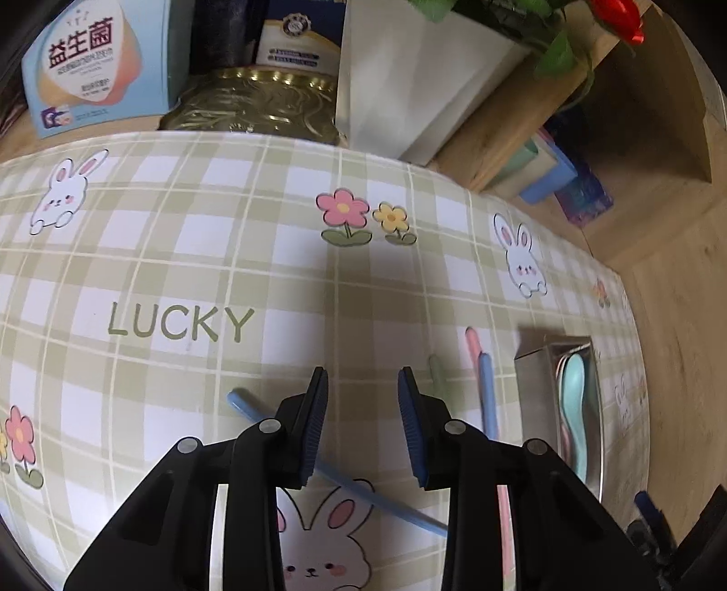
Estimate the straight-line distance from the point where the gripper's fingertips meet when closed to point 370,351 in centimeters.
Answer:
3.5

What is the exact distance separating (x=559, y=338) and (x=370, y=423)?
16.0 centimetres

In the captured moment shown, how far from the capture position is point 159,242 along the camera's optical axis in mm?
141

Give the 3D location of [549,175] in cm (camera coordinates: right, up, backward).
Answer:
(28.4, 19.1, -32.0)

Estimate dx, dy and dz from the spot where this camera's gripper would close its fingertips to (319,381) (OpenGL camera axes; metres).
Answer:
(-0.015, 0.005, 0.030)

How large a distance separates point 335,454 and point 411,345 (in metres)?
0.082

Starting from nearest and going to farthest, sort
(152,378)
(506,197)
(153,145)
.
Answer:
(152,378) < (153,145) < (506,197)

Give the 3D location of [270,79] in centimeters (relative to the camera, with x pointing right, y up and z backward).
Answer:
(-13.3, 32.5, -29.5)

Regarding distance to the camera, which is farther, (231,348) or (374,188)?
(374,188)

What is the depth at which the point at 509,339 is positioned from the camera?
21.1 centimetres

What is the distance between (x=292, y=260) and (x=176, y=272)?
74 mm

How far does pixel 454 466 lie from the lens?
0.064 metres

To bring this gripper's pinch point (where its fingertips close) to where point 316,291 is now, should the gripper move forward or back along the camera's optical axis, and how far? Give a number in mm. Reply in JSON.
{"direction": "forward", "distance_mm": 37}

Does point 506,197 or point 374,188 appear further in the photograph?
point 506,197

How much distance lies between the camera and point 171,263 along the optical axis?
0.140m

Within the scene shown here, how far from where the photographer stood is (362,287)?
7.07 inches

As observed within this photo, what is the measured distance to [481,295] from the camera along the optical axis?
21.7 centimetres

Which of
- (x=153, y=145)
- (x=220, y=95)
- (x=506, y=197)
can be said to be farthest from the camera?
(x=506, y=197)

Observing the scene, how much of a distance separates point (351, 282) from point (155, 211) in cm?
14.8

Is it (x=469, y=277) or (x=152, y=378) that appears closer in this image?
(x=152, y=378)

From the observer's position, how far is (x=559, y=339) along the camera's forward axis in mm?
180

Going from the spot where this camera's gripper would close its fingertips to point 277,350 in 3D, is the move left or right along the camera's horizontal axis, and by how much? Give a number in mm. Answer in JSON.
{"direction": "left", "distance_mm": 45}

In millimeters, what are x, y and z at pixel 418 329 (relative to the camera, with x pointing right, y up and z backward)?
(38, -18, -182)

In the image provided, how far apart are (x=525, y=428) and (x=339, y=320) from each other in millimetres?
170

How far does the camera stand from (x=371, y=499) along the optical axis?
5.04 inches

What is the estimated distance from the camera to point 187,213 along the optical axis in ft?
0.509

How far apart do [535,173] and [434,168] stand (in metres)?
0.159
